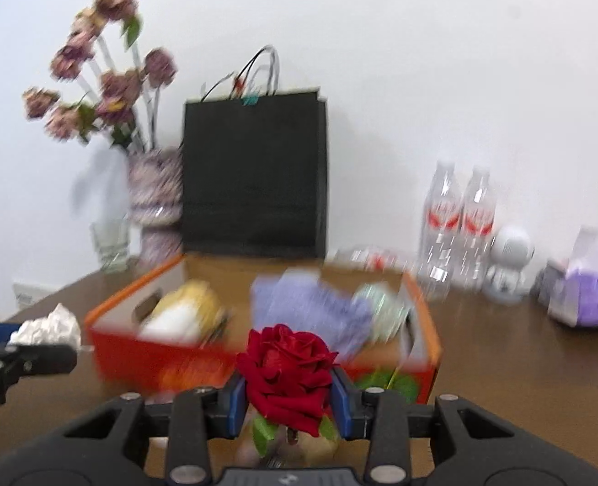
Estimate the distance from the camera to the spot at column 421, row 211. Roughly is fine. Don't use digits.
sixty-one centimetres
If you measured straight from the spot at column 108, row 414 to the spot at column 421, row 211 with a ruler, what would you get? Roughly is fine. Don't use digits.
sixty-two centimetres
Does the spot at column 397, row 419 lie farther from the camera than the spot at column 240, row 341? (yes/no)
no
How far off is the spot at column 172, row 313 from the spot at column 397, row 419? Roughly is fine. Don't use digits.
twenty-nine centimetres
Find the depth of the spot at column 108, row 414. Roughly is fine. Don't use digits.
seven centimetres
